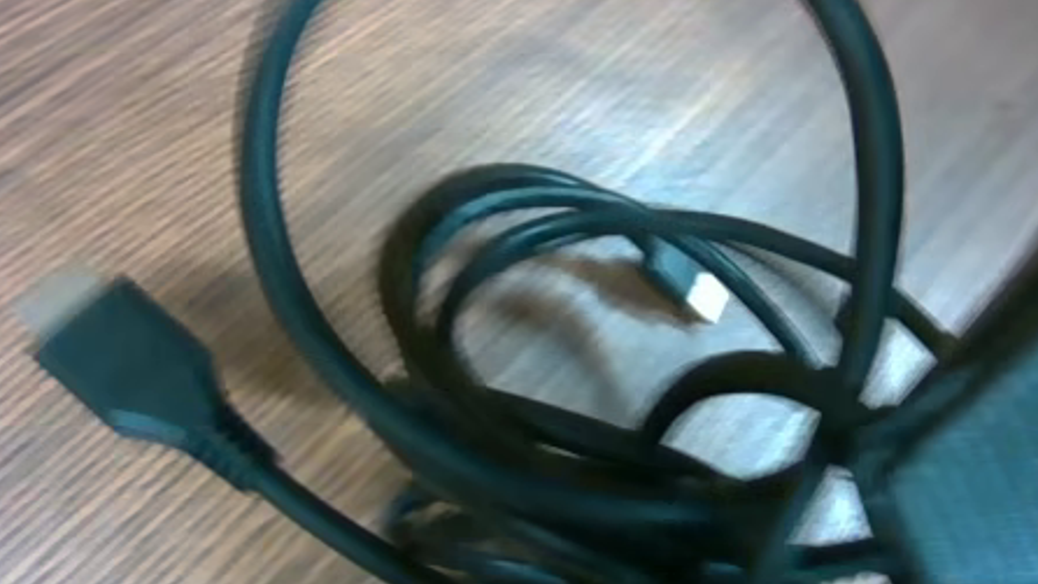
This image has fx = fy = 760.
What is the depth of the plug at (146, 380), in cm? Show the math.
Physical span ≈ 1.9 cm
Edge pixels: (107, 425), (189, 333)
Span in the image = √((189 - 107)² + (425 - 333)²) = 123 px
Distance = focal length · physical span / span in the image = 760 · 1.9 / 123 = 11.7 cm
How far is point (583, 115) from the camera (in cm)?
22.2
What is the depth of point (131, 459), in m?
0.161
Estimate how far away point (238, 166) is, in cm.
17.9
